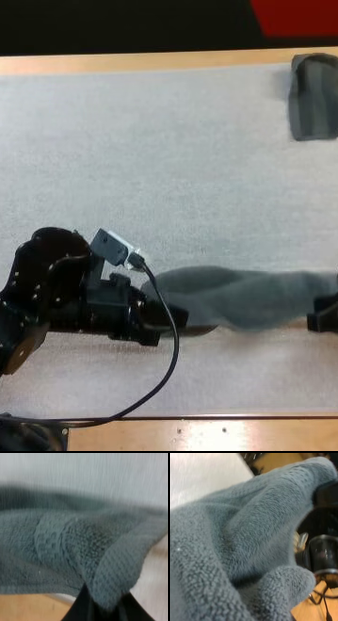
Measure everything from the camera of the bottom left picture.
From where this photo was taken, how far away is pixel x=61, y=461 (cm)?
44.0
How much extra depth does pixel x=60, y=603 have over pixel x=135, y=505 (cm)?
7.4
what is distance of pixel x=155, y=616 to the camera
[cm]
33.7
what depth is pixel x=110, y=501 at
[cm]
37.7
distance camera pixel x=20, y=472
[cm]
48.9
